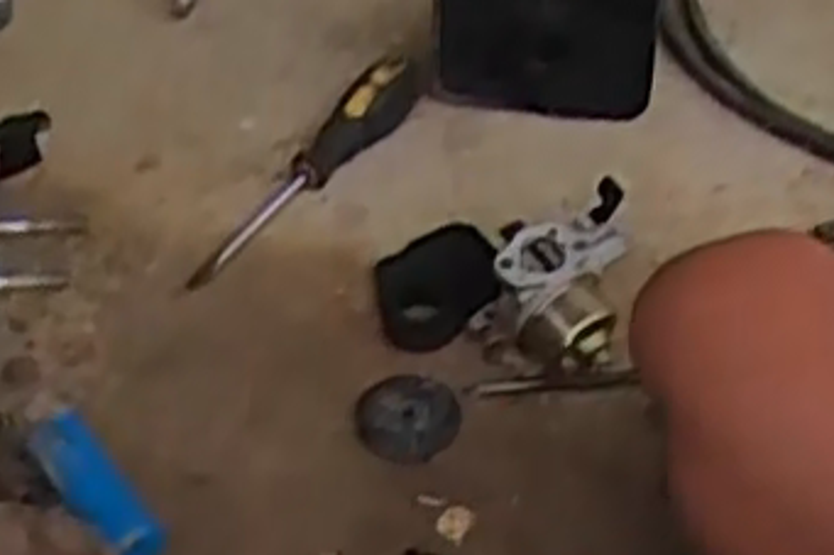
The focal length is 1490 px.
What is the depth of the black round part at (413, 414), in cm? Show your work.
Opposite edges: (352, 417), (461, 417)
Physical span ≈ 5.7 cm
Span in pixels = 461 - 352 = 109 px
Depth = focal length × physical span / span in pixels = 1490 × 5.7 / 109 = 77.9 cm
